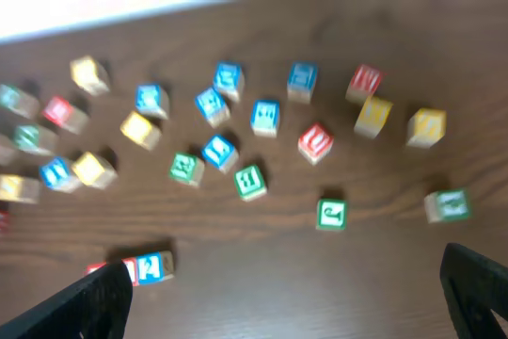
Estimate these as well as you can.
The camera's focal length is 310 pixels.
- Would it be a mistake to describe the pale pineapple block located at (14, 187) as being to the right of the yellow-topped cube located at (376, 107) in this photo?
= yes
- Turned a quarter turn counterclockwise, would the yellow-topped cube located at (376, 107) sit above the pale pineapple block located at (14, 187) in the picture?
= yes
